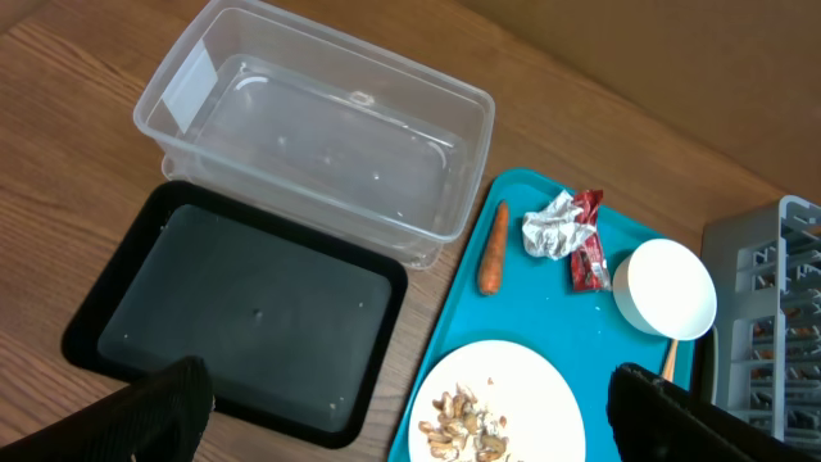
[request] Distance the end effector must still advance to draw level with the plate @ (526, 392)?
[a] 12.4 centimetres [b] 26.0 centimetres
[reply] b
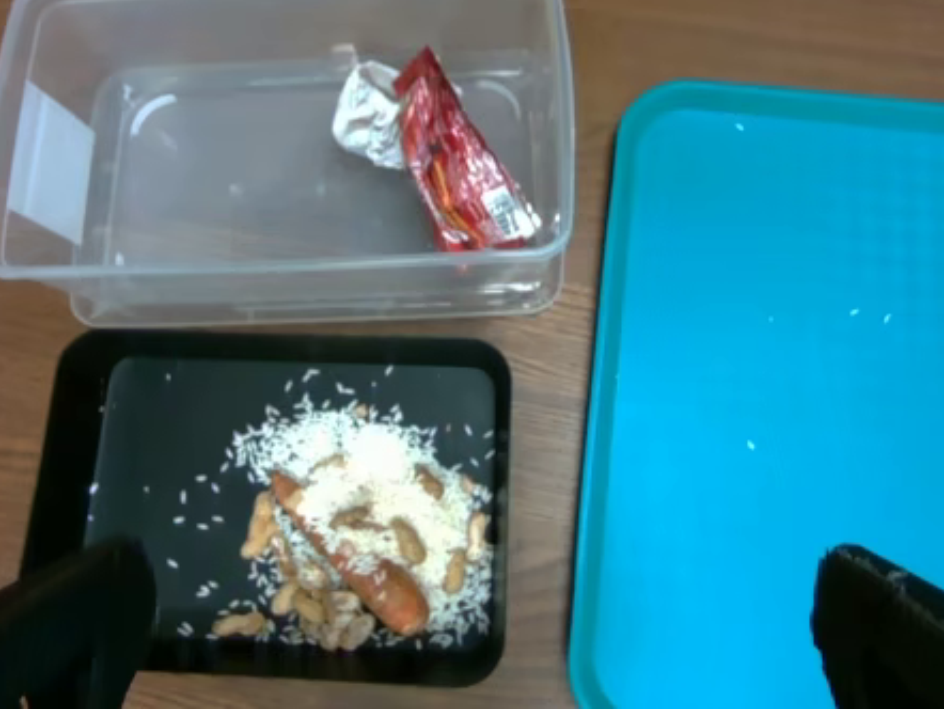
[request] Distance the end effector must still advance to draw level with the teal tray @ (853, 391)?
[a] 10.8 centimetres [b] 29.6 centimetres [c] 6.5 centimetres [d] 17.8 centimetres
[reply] b
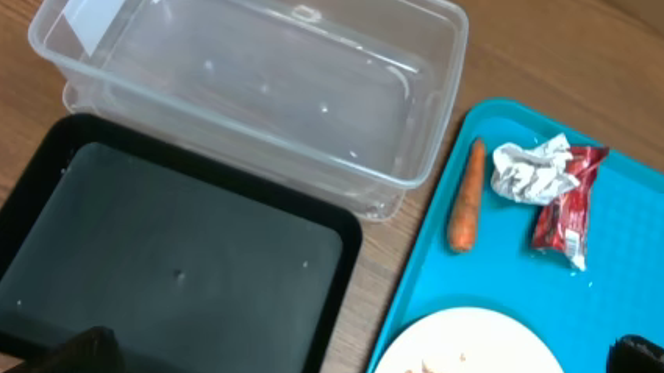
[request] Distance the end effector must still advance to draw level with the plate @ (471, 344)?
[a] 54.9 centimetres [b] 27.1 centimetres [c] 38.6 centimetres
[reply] b
